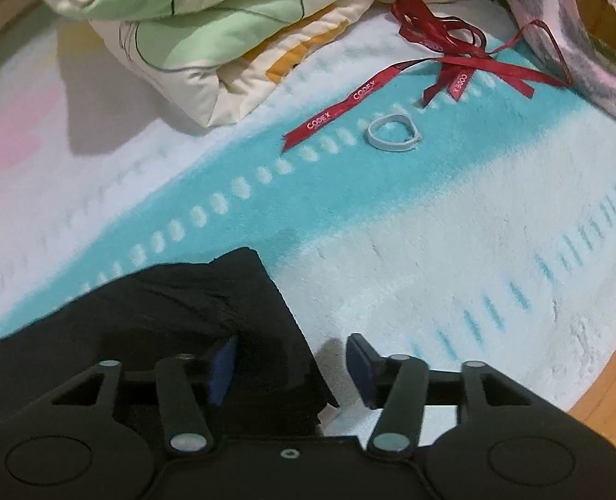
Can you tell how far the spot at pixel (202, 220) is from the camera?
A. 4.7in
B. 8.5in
B.

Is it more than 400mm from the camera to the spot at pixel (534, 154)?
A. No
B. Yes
A.

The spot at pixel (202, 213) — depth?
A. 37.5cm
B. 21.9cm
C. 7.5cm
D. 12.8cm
B.

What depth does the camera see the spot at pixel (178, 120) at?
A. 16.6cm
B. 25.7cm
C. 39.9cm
B.

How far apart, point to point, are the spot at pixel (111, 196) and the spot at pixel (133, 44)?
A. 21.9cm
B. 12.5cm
B.

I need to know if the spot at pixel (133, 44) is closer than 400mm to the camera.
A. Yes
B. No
A.

